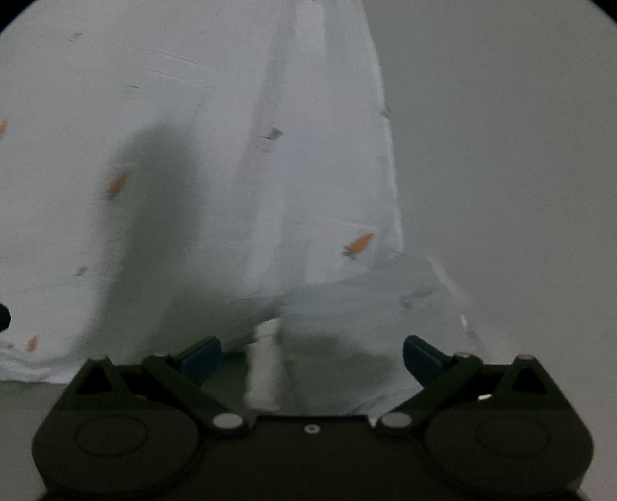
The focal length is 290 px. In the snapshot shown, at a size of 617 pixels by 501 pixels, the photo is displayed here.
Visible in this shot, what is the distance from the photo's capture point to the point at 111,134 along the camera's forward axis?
0.401 meters

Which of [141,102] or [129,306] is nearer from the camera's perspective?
[141,102]

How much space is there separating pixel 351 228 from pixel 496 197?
0.959ft

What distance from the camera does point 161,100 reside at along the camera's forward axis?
40.6 cm

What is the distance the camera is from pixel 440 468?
39 millimetres

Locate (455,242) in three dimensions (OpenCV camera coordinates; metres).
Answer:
(0.232, -0.037, 0.433)

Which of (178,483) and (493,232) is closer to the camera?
(178,483)

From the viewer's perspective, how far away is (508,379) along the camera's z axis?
0.219 feet

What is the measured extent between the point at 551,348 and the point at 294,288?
0.457 metres

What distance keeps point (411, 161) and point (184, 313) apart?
20.64 inches

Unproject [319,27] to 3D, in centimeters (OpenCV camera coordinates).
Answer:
(0.8, -47.3, 42.7)

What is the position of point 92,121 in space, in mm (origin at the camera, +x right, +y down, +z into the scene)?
(-439, -284, 383)

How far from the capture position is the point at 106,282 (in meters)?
0.466

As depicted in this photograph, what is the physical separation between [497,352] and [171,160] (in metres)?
0.629

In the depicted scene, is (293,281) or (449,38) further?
(293,281)

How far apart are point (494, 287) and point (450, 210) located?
146 mm

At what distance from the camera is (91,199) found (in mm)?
423

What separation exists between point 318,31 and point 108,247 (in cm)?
59.4

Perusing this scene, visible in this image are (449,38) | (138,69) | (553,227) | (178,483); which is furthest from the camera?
(138,69)

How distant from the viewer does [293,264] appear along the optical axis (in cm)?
54.7

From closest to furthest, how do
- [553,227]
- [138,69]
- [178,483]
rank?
[178,483] → [553,227] → [138,69]

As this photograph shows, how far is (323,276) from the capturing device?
0.567 metres

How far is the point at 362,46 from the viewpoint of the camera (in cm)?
46.0
